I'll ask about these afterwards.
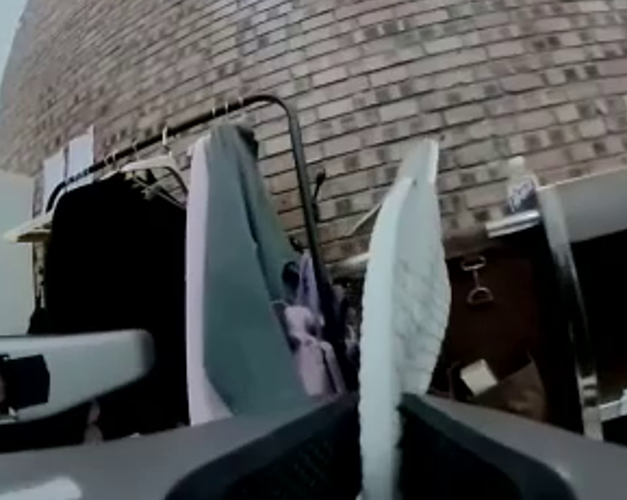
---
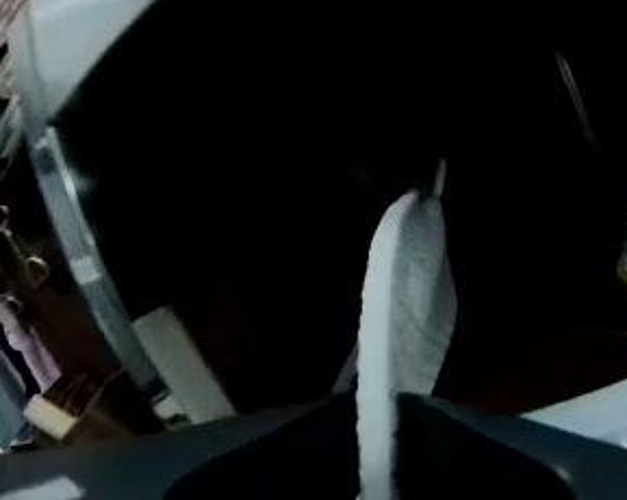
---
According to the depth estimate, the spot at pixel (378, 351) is 10 cm from the camera.
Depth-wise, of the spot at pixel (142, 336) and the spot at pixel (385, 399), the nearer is the spot at pixel (385, 399).
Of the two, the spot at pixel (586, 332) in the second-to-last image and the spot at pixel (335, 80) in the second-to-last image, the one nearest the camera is the spot at pixel (586, 332) in the second-to-last image.
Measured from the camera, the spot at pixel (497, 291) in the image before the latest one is 38 cm away.
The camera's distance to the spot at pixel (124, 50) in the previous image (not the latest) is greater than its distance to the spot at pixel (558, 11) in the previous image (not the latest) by 66 cm.
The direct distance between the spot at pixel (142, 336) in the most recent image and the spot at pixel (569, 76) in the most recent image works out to 51 cm.
